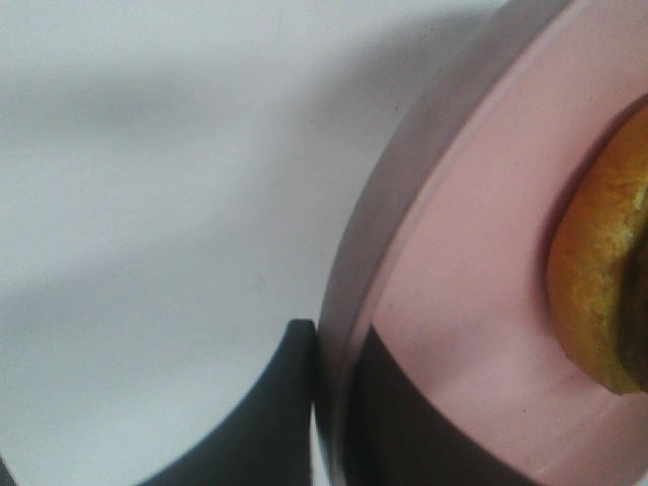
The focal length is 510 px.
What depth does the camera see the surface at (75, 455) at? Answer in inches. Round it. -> About 8 in
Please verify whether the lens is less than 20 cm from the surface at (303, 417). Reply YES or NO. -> YES
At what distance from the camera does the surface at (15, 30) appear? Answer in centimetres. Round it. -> About 15 cm
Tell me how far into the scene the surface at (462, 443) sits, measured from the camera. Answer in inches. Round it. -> About 3 in
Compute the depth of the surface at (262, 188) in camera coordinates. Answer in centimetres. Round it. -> About 21 cm
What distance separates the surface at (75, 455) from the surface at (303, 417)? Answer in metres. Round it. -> About 0.18 m
